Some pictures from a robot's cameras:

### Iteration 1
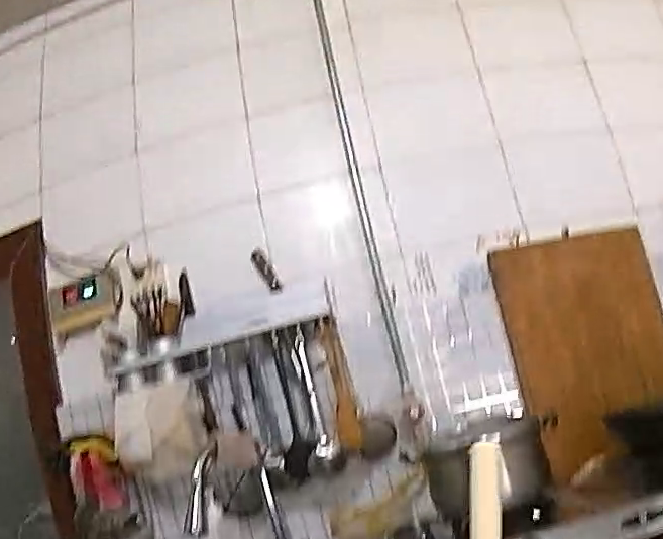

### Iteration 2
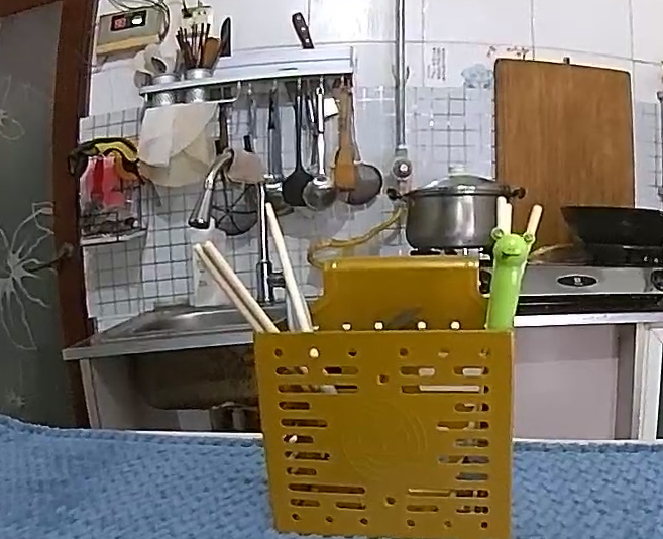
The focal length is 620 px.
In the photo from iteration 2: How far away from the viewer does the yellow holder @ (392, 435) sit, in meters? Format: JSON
{"result_m": 0.35}
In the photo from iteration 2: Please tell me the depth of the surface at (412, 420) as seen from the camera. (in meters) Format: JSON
{"result_m": 0.34}
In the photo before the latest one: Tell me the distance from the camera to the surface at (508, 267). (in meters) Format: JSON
{"result_m": 1.54}
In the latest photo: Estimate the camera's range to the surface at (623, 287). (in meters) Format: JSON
{"result_m": 1.25}
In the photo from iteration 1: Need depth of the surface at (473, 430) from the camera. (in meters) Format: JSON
{"result_m": 1.11}
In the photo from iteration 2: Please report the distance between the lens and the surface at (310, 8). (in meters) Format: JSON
{"result_m": 1.74}
